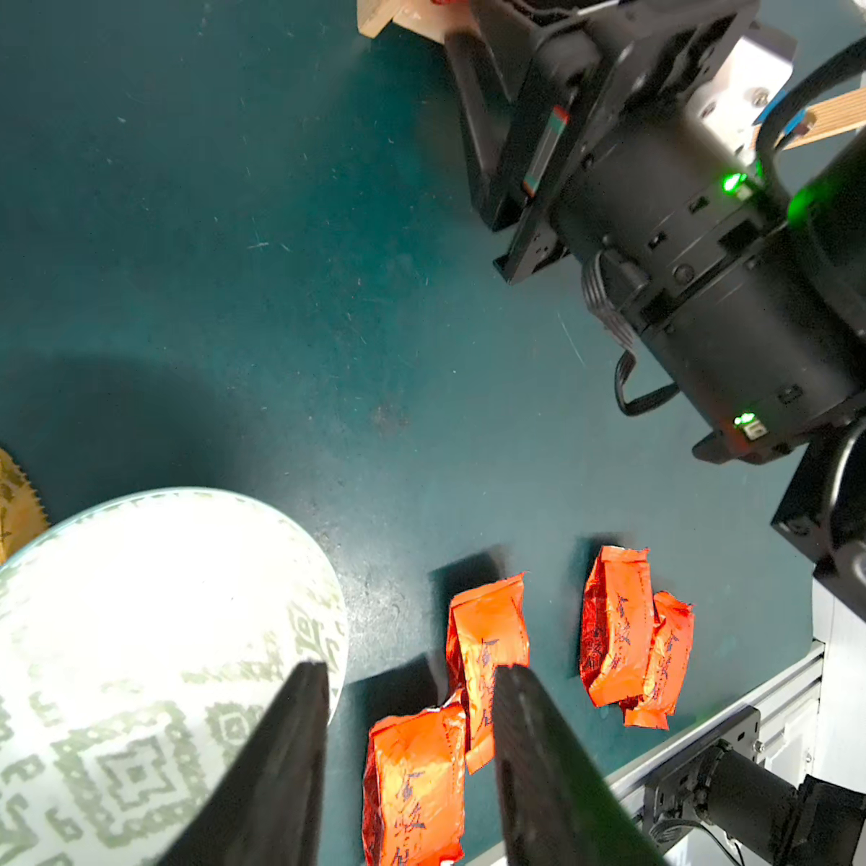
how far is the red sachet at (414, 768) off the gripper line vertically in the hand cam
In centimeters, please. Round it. 16 centimeters down
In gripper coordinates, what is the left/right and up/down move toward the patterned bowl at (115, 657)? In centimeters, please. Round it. 11 centimeters left, 6 centimeters down
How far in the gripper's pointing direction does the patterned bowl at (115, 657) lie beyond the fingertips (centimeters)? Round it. 6 centimeters
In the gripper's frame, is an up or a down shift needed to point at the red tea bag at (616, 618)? down
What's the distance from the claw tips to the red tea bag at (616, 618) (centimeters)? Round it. 28 centimeters
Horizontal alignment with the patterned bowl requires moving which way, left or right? left
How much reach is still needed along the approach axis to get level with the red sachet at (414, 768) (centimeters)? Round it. 8 centimeters
